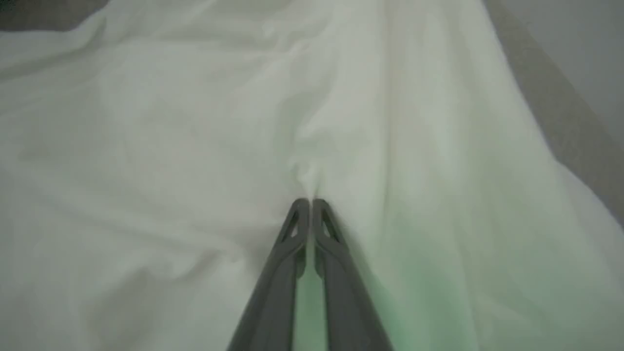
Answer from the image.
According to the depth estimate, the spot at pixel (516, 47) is 164mm from the camera.
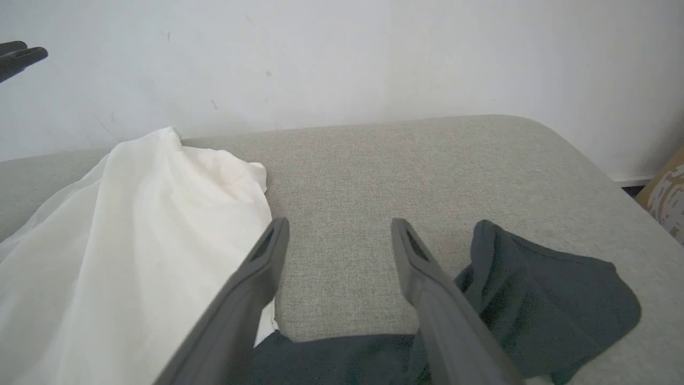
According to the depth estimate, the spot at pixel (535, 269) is 198mm from the camera.
